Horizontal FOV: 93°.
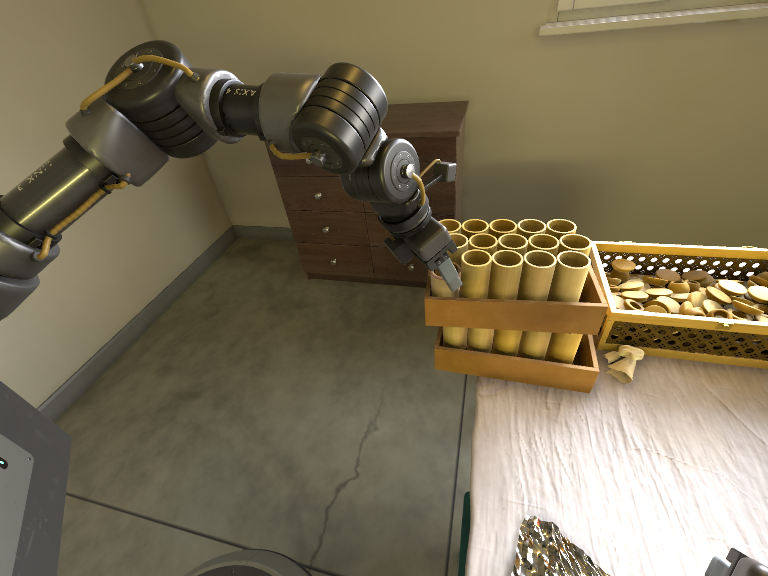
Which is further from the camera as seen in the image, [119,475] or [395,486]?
[119,475]

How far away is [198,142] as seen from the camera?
45.3 centimetres

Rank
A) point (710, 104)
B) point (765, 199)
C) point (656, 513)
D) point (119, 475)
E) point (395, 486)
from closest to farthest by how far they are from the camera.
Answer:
point (656, 513)
point (395, 486)
point (119, 475)
point (710, 104)
point (765, 199)

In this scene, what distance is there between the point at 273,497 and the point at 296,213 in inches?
50.55

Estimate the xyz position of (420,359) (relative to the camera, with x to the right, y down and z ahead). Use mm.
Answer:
(167, 327, 1667)

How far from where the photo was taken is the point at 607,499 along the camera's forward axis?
1.660ft

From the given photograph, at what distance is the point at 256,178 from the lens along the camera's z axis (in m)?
2.35

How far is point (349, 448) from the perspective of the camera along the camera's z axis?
137.8cm

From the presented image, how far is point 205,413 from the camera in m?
1.56

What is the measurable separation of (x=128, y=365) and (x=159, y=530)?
2.964ft

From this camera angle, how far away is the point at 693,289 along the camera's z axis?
72.8 centimetres

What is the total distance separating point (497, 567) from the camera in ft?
1.51

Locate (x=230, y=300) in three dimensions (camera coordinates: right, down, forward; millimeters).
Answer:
(-903, 74, 2143)

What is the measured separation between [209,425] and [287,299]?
2.587 feet

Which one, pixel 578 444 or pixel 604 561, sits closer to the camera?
pixel 604 561

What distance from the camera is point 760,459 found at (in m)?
0.53

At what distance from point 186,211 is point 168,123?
6.826 ft

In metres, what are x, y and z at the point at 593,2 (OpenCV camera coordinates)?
(0.848, -1.155, 1.474)

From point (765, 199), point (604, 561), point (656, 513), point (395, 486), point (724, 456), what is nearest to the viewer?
point (604, 561)

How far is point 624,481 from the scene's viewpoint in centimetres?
52.1

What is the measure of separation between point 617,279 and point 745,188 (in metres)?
1.60

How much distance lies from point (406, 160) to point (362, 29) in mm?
1648

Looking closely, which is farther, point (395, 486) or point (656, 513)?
point (395, 486)
